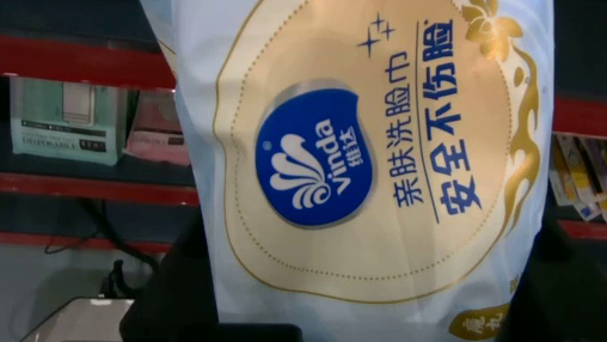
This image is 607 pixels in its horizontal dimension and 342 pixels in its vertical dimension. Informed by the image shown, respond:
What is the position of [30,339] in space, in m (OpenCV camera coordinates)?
(-0.682, 0.420, 1.038)

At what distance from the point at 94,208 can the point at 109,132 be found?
0.46 meters

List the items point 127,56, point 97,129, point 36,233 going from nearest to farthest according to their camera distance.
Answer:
point 127,56 < point 97,129 < point 36,233

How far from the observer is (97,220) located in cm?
106.8

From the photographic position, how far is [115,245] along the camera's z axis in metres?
1.06

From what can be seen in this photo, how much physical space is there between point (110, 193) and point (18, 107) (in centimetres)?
20.8

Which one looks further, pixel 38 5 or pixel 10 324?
pixel 10 324

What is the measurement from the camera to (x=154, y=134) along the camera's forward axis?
0.73 meters

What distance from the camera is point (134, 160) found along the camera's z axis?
0.74m

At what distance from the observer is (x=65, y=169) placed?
28.70 inches

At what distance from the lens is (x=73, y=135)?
0.71 metres

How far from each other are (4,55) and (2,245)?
98.3 cm

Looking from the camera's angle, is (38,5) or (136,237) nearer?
(38,5)

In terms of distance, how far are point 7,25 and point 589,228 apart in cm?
97.0

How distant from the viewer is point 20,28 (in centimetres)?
33.9

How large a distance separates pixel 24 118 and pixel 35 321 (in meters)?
0.64

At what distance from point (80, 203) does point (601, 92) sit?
3.753 ft

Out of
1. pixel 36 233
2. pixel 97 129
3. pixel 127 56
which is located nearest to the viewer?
pixel 127 56

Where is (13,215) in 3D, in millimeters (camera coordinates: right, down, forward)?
(-747, 115, 1059)

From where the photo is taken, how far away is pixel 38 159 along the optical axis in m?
0.73

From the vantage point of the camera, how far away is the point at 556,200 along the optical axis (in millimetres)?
760

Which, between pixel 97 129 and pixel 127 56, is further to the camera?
pixel 97 129

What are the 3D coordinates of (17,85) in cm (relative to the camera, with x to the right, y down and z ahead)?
(-48.9, -14.8, 69.3)
